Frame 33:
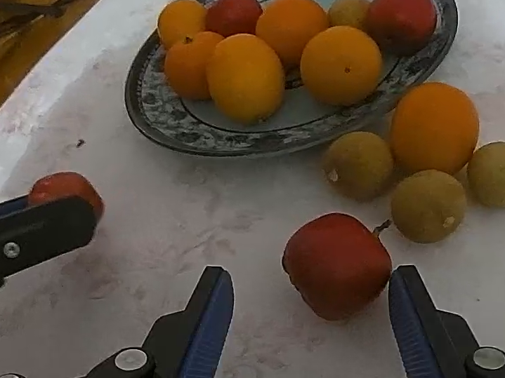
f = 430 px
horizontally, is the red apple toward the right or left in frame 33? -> right
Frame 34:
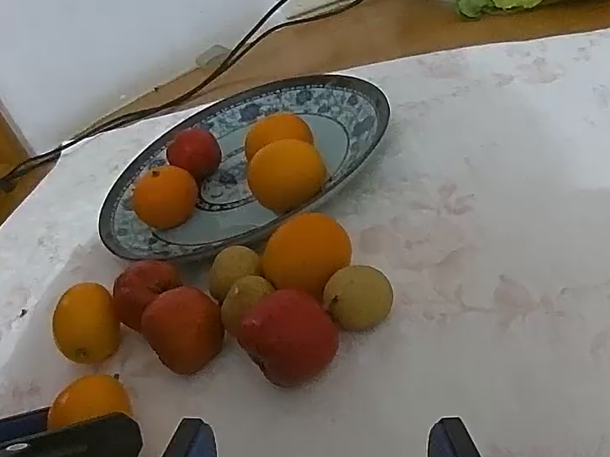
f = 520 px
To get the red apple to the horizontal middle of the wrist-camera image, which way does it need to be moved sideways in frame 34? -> right
